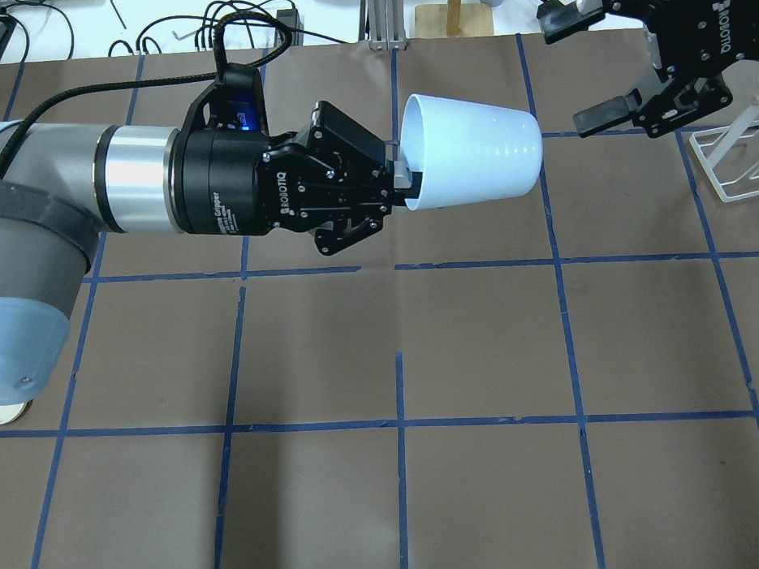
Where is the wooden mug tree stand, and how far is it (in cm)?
(455, 18), 114.6 cm
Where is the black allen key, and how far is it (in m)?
(114, 7), 1.278 m
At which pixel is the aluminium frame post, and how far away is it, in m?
(386, 2), 0.973 m
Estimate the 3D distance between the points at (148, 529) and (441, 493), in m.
0.388
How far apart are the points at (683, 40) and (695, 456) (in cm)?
58.7
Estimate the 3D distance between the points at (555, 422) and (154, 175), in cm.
61.6
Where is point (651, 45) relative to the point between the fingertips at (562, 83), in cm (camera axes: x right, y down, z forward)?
5.4, -1.9, -1.9
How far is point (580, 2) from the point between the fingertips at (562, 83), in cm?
6.1
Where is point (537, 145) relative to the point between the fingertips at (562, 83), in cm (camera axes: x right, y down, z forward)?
-2.5, 5.1, -2.8
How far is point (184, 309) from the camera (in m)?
0.873
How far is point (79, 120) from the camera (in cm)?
105.0
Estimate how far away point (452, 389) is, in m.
0.800
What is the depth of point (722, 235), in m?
0.875
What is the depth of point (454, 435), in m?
0.775
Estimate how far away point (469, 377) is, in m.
0.806
